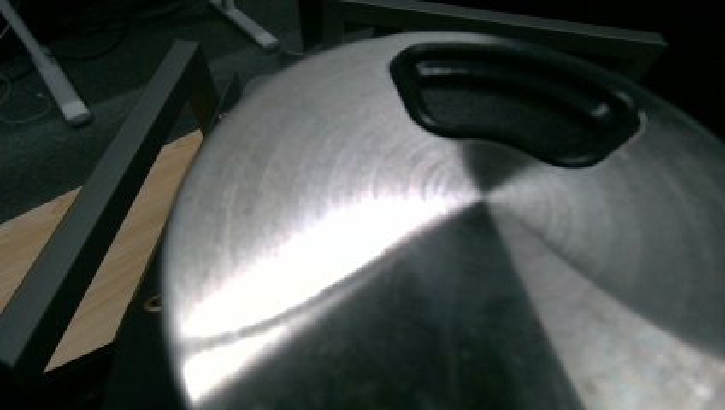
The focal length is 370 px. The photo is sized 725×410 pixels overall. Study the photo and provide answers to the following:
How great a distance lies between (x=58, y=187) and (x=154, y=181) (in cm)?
104.6

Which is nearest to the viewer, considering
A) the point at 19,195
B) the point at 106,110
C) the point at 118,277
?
the point at 118,277

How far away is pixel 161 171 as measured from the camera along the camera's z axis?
0.419 m

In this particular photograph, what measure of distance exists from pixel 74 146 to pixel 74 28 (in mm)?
801

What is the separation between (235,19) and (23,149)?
105.6 cm

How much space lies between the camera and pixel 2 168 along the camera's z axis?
46.99 inches

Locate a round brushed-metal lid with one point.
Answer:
(359, 257)

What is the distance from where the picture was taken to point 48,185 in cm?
116.1

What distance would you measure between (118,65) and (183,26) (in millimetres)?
403

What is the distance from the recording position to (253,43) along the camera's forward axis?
69.31 inches

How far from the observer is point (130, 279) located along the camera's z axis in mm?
339

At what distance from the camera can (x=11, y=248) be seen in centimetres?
35.9

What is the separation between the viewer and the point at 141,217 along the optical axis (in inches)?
14.99

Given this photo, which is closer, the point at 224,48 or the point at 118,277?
the point at 118,277

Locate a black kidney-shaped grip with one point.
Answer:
(513,103)

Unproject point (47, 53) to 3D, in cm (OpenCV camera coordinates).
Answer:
(-131.8, -63.4, 153.8)

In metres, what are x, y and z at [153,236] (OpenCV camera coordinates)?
(-0.209, 0.031, 0.367)

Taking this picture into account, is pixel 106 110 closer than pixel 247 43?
Yes

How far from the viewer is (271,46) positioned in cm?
174.3
